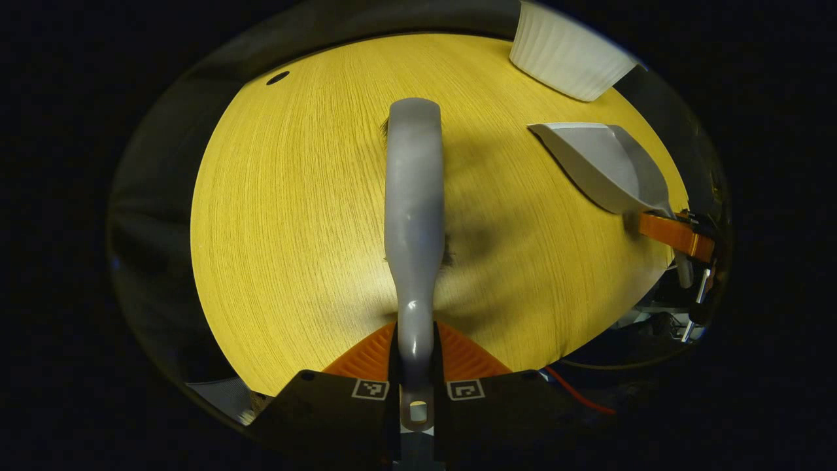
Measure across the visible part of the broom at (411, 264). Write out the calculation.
True span ~ 2.9 cm
Edge pixels: (388, 264), (440, 264)
Span in the image = 440 - 388 = 52 px
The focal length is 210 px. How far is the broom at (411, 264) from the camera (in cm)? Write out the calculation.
Depth = focal length * true span / span in the image = 210 * 2.9 / 52 = 11.7 cm
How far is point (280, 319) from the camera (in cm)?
14.9
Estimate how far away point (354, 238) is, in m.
0.159
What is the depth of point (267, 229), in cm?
15.9
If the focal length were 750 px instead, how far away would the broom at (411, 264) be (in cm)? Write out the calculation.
Depth = focal length * true span / span in the image = 750 * 2.9 / 52 = 41.8 cm
